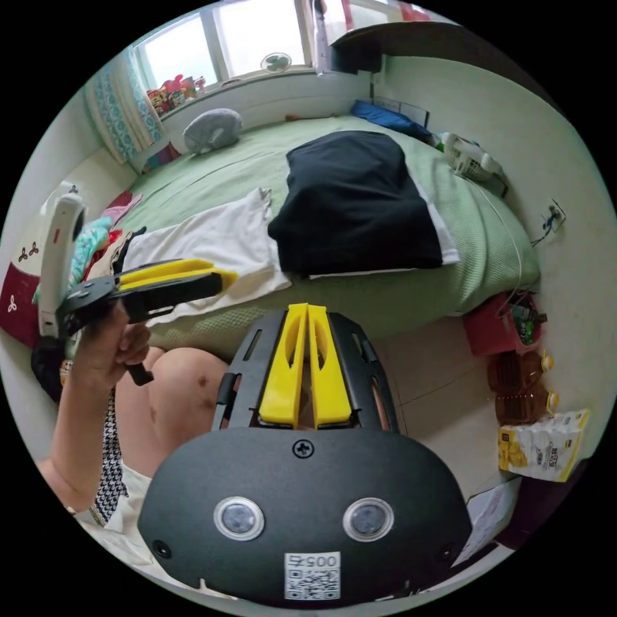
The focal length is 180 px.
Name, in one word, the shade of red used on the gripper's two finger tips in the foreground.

Yellow

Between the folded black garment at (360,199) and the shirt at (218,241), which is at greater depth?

The shirt

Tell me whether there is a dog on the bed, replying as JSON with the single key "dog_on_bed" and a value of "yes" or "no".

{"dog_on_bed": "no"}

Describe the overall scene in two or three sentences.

A wide fisheye view shows a small bedroom with a bed under a bright window, with folded clothes laid out on it. A person with bare legs sits at the left holding a gripper device, and another gripper fills the bottom foreground. Various household items sit on the floor along the right-hand wall.

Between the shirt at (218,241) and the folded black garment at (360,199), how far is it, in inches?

13.7 inches

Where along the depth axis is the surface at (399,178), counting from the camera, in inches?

11.7 inches

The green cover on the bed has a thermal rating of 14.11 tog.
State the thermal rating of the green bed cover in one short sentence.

The green bed cover has a thermal rating of 14.11 tog.

